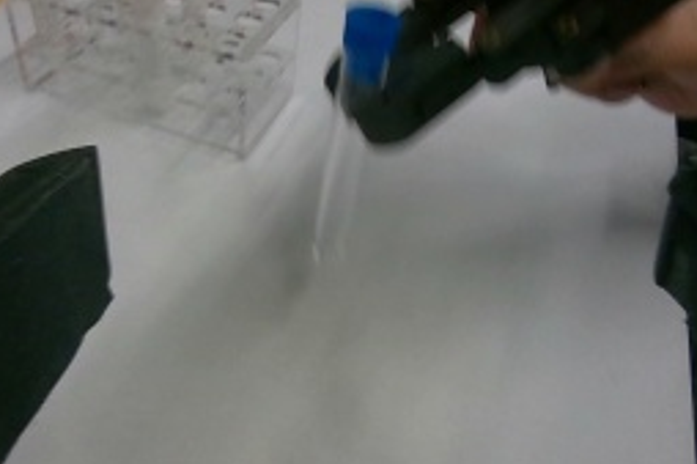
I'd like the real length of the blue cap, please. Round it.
1 inch
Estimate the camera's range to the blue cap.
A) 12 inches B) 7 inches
B)
